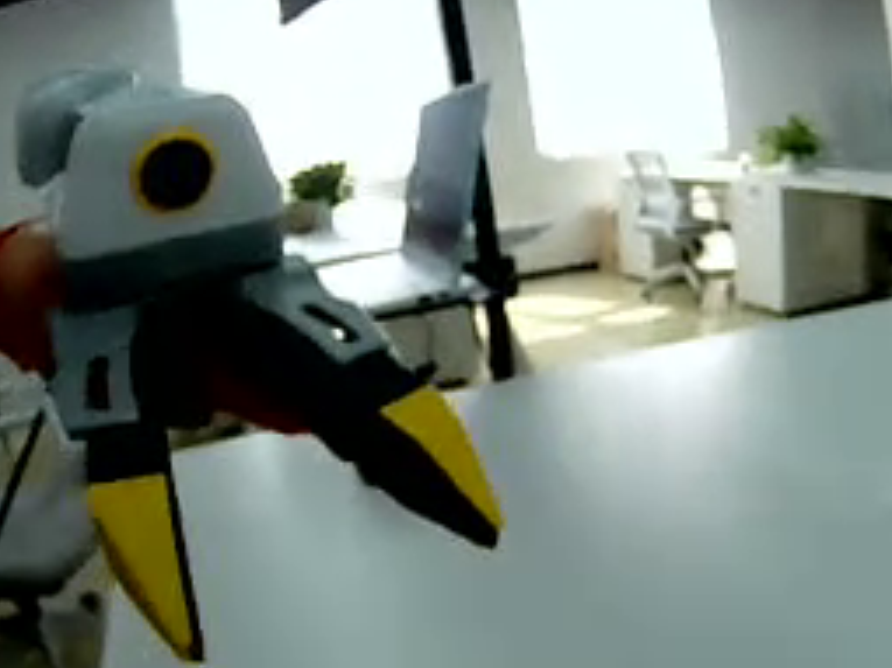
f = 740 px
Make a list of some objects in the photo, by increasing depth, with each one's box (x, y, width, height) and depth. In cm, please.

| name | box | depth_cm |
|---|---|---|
| computer monitor | [402, 84, 88, 178] | 97.8 |
| green potted plant | [283, 161, 70, 73] | 318.6 |
| white cabinet | [731, 175, 154, 140] | 350.8 |
| green potted plant | [759, 115, 63, 53] | 373.7 |
| white desk | [668, 157, 81, 32] | 404.6 |
| gray office chair | [626, 150, 91, 151] | 409.4 |

